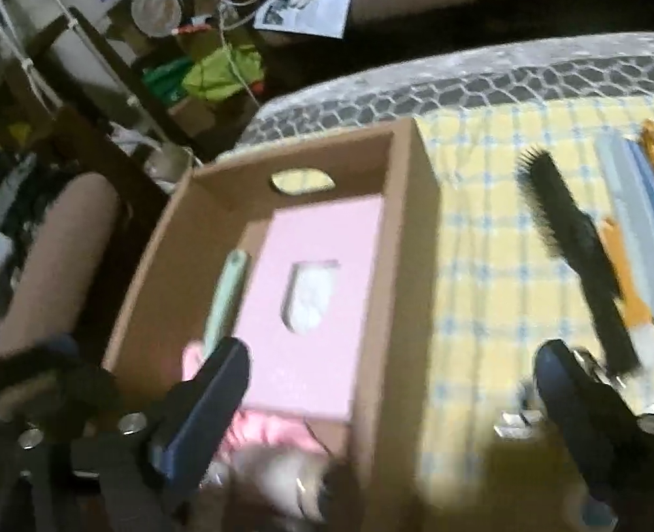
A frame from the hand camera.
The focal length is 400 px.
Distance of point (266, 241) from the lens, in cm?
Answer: Around 33.5 centimeters.
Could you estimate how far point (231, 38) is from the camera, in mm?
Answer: Around 1068 millimeters.
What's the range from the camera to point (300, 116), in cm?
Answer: Around 51.1 centimeters.
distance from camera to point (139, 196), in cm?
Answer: Around 89.2 centimeters.
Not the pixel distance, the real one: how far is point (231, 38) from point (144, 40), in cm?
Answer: Around 62.5 centimeters.
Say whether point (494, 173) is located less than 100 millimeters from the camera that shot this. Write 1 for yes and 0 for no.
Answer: 0
